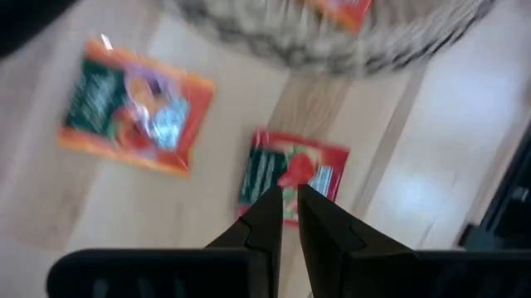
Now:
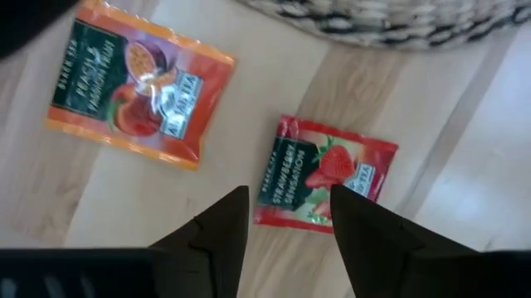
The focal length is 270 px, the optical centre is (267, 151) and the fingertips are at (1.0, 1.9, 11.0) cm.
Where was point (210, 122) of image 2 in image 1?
[197, 136]
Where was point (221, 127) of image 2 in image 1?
[206, 140]
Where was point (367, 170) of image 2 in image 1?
[327, 171]
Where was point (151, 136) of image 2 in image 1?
[148, 150]
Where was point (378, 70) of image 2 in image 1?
[329, 92]
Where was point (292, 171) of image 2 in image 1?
[266, 175]
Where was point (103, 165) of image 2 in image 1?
[105, 176]
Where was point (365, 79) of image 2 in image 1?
[320, 99]
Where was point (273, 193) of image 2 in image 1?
[251, 194]
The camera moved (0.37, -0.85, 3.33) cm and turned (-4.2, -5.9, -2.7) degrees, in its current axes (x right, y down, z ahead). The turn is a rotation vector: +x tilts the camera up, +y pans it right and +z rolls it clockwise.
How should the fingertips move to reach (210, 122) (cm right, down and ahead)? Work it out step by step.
Match in image 1: (197, 136)
Lens distortion: small
Without the rotation = (197, 136) rotated by (4.2, 5.9, 2.7) degrees = (227, 114)
Disparity in x = 227 - 210 = 17 px
Pixels from centre = 227 - 267 = -40 px
Depth = (focal length * move right - pixels from centre * move ahead) / disparity = (270 * 0.37 - (-40) * 3.33) / 17 = (99.9 - (-133.2)) / 17 = 233.1 / 17 = 13.7 cm
Right of the camera = (x - centre x) * depth / focal length = (210 - 267) * 13.7 / 270 = -2.9 cm
Down from the camera = (y - centre y) * depth / focal length = (122 - 151) * 13.7 / 270 = -1.5 cm
Offset = (right, down, depth) - fingertips = (-2.9, -1.5, 13.7) - (1.0, 1.9, 11.0) = (-3.9, -3.4, 2.7) cm
Between the fingers? no
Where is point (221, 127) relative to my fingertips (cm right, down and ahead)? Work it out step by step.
Match in image 1: (206, 140)
Lens distortion: small
Without the rotation = (206, 140) rotated by (4.2, 5.9, 2.7) degrees = (235, 118)
Disparity in x = 235 - 221 = 14 px
Pixels from centre = 235 - 267 = -32 px
Depth = (focal length * move right - pixels from centre * move ahead) / disparity = (270 * 0.37 - (-32) * 3.33) / 14 = (99.9 - (-106.56)) / 14 = 206.46 / 14 = 14.7 cm
Right of the camera = (x - centre x) * depth / focal length = (221 - 267) * 14.7 / 270 = -2.5 cm
Down from the camera = (y - centre y) * depth / focal length = (127 - 151) * 14.7 / 270 = -1.3 cm
Offset = (right, down, depth) - fingertips = (-2.5, -1.3, 14.7) - (1.0, 1.9, 11.0) = (-3.5, -3.2, 3.7) cm
Between the fingers? no
